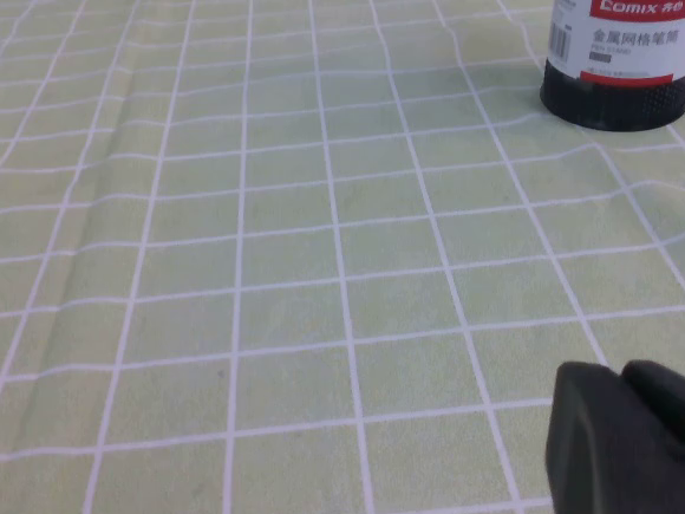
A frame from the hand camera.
Can you tell how far pixel <170, 205> is from the camera? No need to be exact. 382 mm from the camera.
Depth of pixel <82, 364> from the viewer? No need to be exact. I'd estimate 297 mm.
In this picture, how far from the camera is pixel <86, 501>? No need to be exact. Approximately 248 mm.
Let me know whether pixel <108, 363> is farther from the camera than 130 mm. Yes
Camera distance of pixel <85, 267>? No need to be exact. Maybe 346 mm.
Tell me if pixel <469, 422> is nearer to the camera than 200 mm. No
Estimate the distance that separates pixel <108, 363> and pixel <82, 364>. No need to be exact. The distance is about 11 mm.
